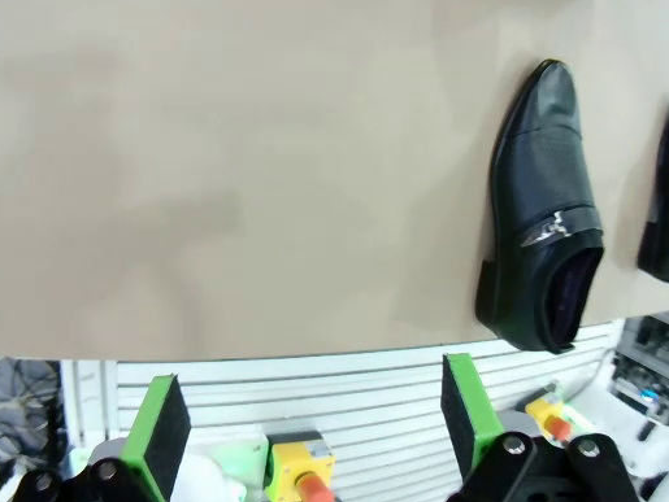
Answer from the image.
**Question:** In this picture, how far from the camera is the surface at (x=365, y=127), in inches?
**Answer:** I'd say 13.6 in.

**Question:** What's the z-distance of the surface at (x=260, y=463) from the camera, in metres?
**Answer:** 0.560 m from the camera.

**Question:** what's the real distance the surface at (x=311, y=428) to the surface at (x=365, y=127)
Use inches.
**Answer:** 16.4 in

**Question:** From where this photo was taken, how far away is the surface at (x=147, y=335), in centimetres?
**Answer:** About 31.5 cm from the camera.

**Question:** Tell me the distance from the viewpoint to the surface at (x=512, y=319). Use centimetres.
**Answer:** Estimated at 41.1 cm.

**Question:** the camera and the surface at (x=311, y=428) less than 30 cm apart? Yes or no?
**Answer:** no

